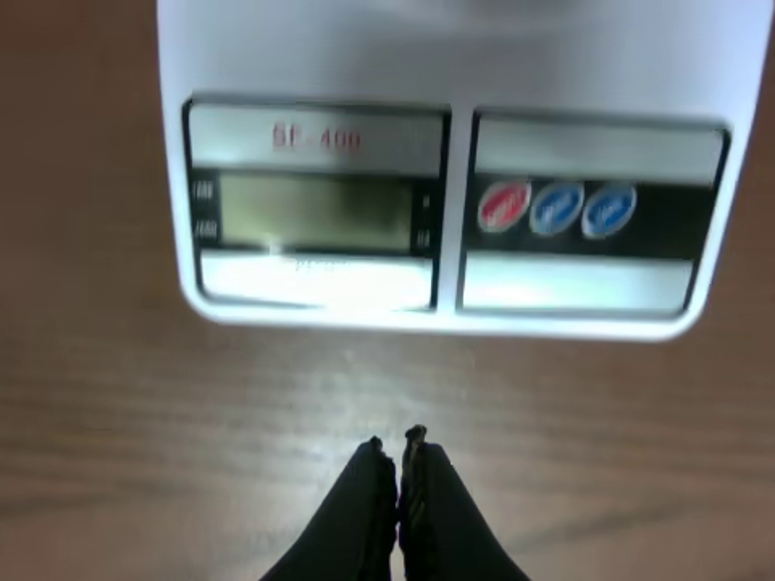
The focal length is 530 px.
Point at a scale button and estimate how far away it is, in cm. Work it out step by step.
Position in the image: (609, 210)
Edges: (583, 211), (633, 211)
Apparent span = 633 - 583 = 50 px
Real span ≈ 1.4 cm
Distance from the camera = focal length × real span / apparent span = 530 × 1.4 / 50 = 14.8 cm
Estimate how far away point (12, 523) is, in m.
0.181
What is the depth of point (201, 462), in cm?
17.7
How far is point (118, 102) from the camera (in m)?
0.151
